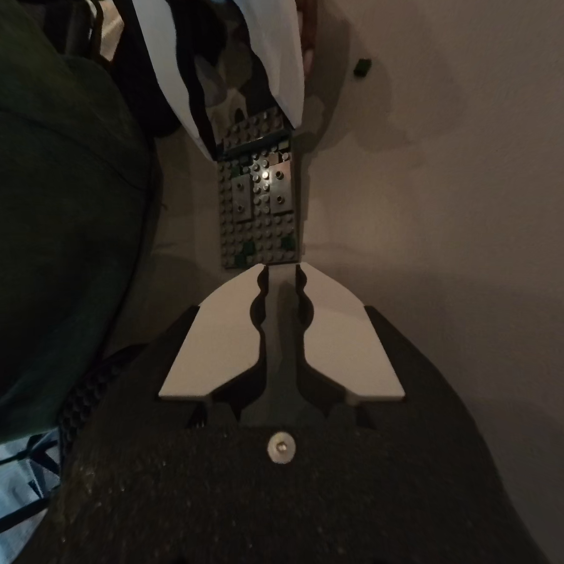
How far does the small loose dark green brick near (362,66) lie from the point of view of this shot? 0.146 meters.
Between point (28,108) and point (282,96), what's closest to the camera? Point (282,96).
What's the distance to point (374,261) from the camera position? 0.134 meters.
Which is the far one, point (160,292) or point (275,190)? Point (160,292).
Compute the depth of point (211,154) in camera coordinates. 0.178 meters.
